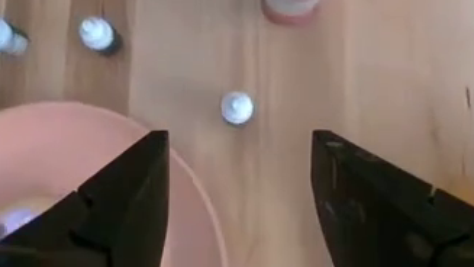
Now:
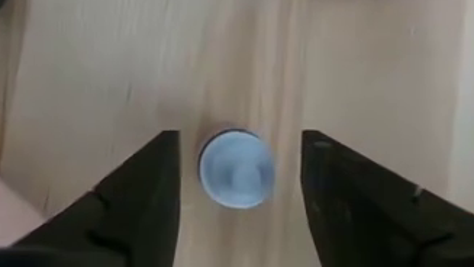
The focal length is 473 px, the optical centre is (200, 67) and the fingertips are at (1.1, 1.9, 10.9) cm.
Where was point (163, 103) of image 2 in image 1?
[201, 88]
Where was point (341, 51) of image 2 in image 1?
[286, 55]
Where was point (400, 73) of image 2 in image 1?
[316, 63]
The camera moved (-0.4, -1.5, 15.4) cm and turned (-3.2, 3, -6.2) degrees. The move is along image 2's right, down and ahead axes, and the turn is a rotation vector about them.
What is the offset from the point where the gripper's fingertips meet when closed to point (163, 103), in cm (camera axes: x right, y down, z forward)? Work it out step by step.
Match in image 1: (201, 88)
Lens distortion: small
Without the rotation = (201, 88) rotated by (3.2, -3, 6.2) degrees = (175, 60)
Disparity in y = 60 - 103 = -43 px
Pixels from centre = 60 - 67 = -7 px
Depth = (focal length * move down - pixels from centre * move ahead) / disparity = (473 * (-1.5) - (-7) * 15.4) / (-43) = (-709.5 - (-107.8)) / (-43) = -601.7 / (-43) = 14.0 cm
Right of the camera = (x - centre x) * depth / focal length = (163 - 200) * 14.0 / 473 = -1.1 cm
Down from the camera = (y - centre y) * depth / focal length = (103 - 67) * 14.0 / 473 = 1.1 cm
From the fingertips = (right, down, depth) - fingertips = (-1.1, 1.1, 14.0) - (1.1, 1.9, 10.9) = (-2.2, -0.8, 3.1) cm
Between the fingers? no
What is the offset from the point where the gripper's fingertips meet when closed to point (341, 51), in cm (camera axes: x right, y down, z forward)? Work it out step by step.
Match in image 1: (286, 55)
Lens distortion: small
Without the rotation = (286, 55) rotated by (3.2, -3, 6.2) degrees = (263, 37)
Disparity in x = 263 - 341 = -78 px
Pixels from centre = 263 - 200 = 63 px
Depth = (focal length * move right - pixels from centre * move ahead) / disparity = (473 * (-0.4) - 63 * 15.4) / (-78) = (-189.2 - 970.2) / (-78) = -1159.4 / (-78) = 14.9 cm
Right of the camera = (x - centre x) * depth / focal length = (341 - 200) * 14.9 / 473 = 4.4 cm
Down from the camera = (y - centre y) * depth / focal length = (51 - 67) * 14.9 / 473 = -0.5 cm
From the fingertips = (right, down, depth) - fingertips = (4.4, -0.5, 14.9) - (1.1, 1.9, 10.9) = (3.3, -2.4, 4.0) cm
Between the fingers? no
